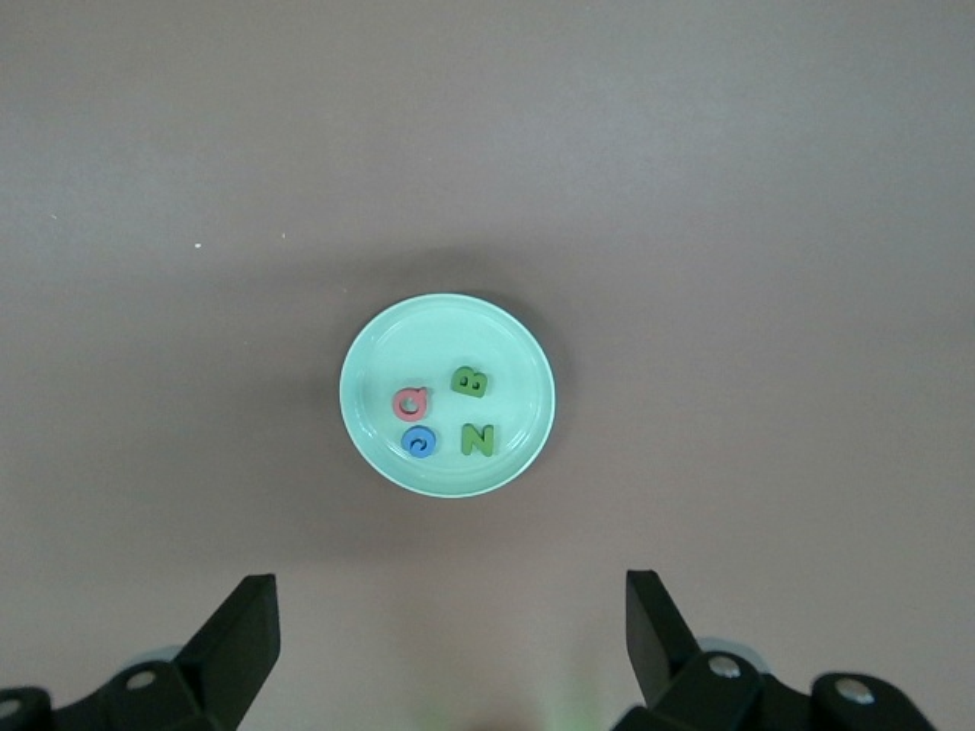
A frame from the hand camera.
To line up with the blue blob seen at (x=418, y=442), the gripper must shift left.
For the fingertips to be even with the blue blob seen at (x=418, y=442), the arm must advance 40.4 cm.
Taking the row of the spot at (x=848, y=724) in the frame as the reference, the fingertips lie above it.
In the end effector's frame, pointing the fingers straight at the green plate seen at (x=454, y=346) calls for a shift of 1.9 cm to the left and 3.5 cm up.
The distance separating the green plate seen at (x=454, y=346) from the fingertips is 39.3 cm.
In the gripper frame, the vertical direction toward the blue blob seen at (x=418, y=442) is down.
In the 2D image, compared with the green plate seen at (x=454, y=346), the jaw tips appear lower.
